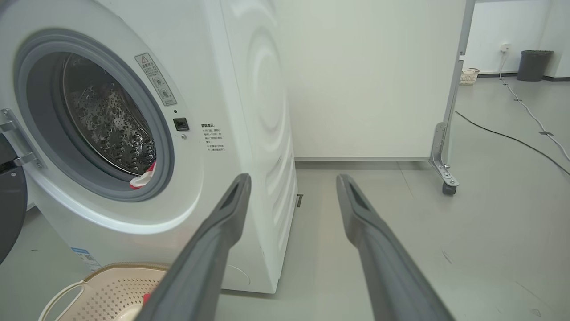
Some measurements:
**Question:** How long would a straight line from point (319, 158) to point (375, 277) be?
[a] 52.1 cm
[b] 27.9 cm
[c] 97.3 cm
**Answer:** c

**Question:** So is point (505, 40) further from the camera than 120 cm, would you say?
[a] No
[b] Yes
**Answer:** b

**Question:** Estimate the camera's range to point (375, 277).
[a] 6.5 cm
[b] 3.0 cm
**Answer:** a

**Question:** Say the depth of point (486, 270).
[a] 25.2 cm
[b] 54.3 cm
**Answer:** b

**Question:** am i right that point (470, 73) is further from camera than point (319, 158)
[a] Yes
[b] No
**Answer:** a

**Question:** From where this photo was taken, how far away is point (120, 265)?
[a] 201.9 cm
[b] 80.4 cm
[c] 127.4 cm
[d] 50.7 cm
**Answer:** d

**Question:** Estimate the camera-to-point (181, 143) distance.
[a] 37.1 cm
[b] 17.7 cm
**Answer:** a

